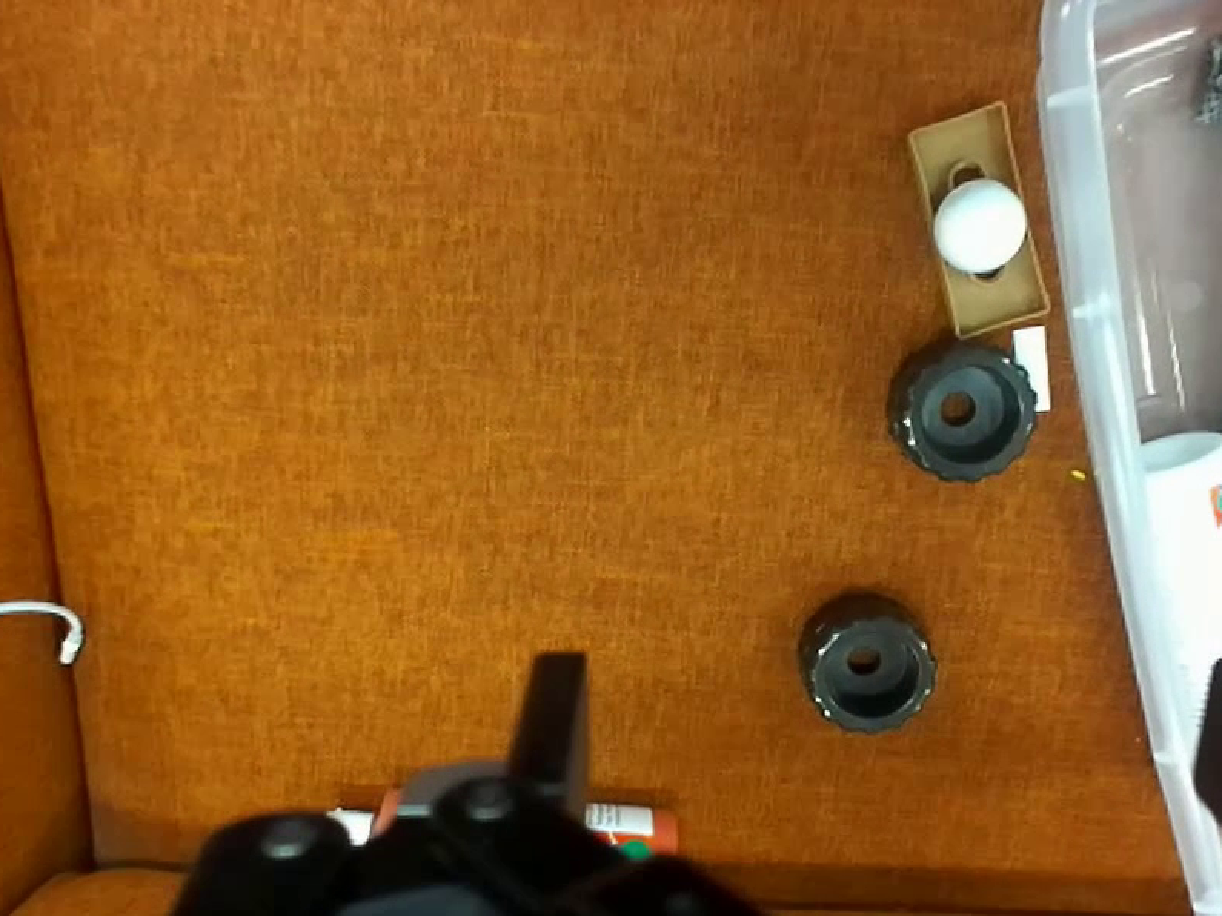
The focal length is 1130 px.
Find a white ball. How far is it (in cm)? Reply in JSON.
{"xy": [981, 212], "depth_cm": 45.4}
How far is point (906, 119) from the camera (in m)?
0.479
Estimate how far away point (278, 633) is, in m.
0.548
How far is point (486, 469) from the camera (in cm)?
52.2
